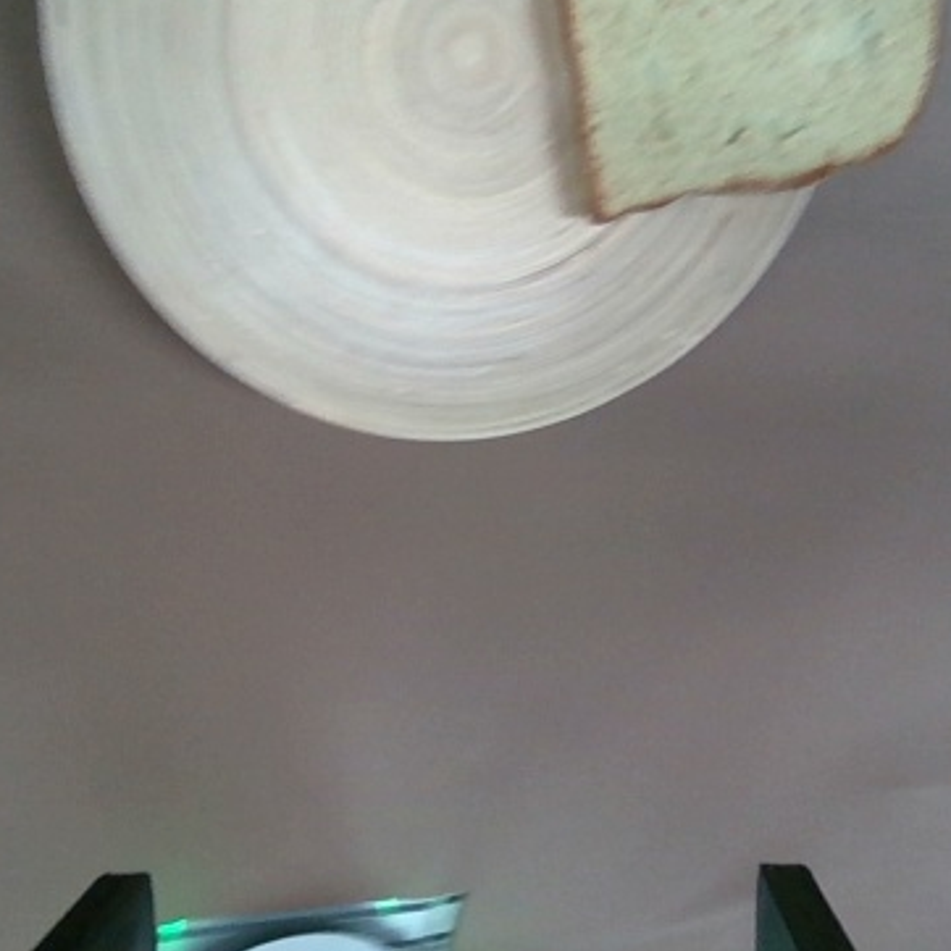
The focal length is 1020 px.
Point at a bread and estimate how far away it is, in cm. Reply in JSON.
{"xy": [747, 24], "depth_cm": 38.2}
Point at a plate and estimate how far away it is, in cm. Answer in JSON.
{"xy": [303, 56], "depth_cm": 37.3}
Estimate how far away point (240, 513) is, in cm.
47.2
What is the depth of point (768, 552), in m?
0.599
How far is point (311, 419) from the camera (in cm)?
46.0
